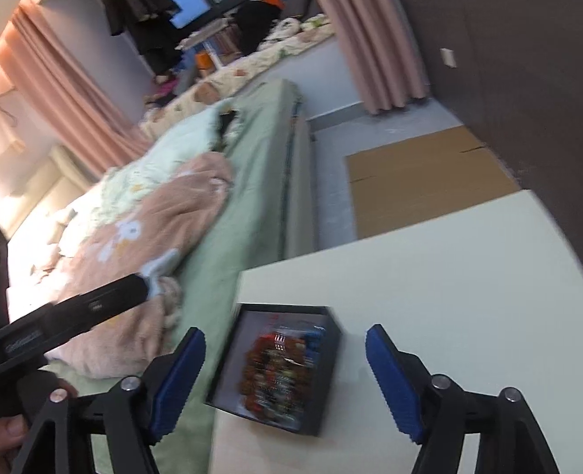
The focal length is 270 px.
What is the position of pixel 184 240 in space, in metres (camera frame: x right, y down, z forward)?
(-0.211, 0.006, 0.509)

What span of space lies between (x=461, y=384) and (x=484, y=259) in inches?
5.54

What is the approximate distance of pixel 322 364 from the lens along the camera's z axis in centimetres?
21.2

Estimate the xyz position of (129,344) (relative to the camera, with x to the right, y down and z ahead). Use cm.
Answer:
(-25.8, 16.7, 35.3)

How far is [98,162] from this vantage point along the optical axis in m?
1.830

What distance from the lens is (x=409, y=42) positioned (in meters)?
1.153

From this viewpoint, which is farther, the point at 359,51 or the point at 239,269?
the point at 359,51

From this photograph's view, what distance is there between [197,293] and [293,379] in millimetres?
259

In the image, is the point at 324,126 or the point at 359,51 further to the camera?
the point at 324,126

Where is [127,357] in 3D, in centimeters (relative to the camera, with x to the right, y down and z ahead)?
(-26.2, 18.8, 34.7)

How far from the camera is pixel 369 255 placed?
331 mm

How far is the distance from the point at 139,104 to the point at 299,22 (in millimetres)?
1470

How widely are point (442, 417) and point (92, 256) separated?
2.641ft

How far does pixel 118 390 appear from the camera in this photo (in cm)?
6.3

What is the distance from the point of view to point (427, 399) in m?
0.067

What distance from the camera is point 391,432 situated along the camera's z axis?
0.601ft

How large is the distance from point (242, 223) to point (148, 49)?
77.71 inches

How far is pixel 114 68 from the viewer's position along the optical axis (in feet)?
5.352

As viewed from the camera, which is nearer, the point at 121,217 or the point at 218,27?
the point at 121,217

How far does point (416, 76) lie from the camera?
4.242 feet

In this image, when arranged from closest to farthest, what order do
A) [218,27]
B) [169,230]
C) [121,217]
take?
[169,230]
[121,217]
[218,27]

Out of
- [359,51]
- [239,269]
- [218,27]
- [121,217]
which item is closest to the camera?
[239,269]

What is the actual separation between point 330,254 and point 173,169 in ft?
2.201
